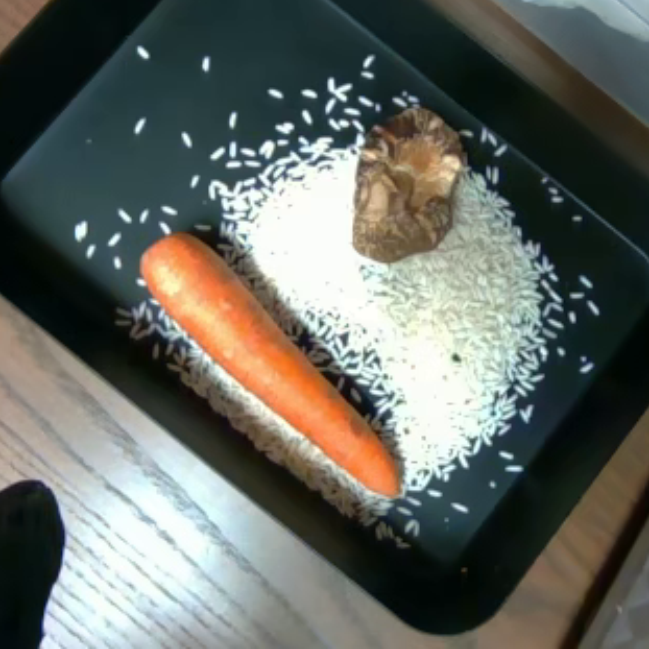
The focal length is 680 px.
To reach the black tray @ <32, 161>, which way would the carrot need to slide across the image, right or left? -> left
Is the carrot too wide to be grasped by fingers that can open only to 0.04 metres? Answer yes or no. -> no
For reaching the carrot, does the black tray @ <32, 161> go up or down in the picture? -> down
